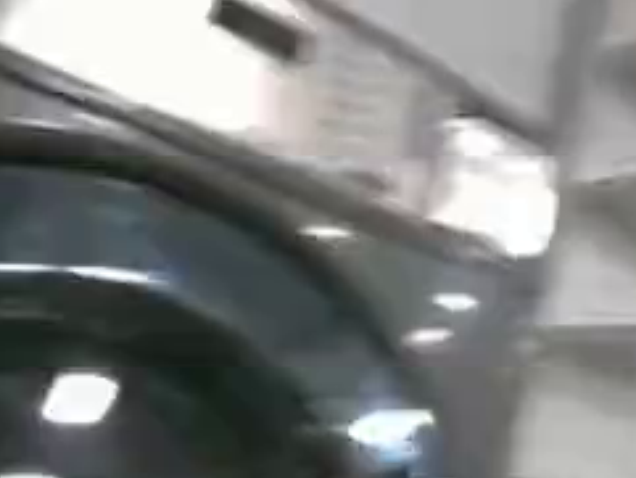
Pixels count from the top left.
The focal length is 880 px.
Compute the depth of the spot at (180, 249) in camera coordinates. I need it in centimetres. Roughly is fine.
The spot at (180, 249) lies at roughly 54 centimetres from the camera.
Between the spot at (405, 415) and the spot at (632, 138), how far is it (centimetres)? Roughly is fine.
As the crow flies, the spot at (632, 138) to the spot at (405, 415) is 136 centimetres.
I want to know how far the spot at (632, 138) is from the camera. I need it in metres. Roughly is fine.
The estimated depth of the spot at (632, 138) from the camera is 1.78 metres.
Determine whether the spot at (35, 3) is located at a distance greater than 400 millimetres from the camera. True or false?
True
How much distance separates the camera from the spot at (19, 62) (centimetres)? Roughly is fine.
The spot at (19, 62) has a depth from the camera of 50 centimetres.
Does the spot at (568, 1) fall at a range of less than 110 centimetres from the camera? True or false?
False
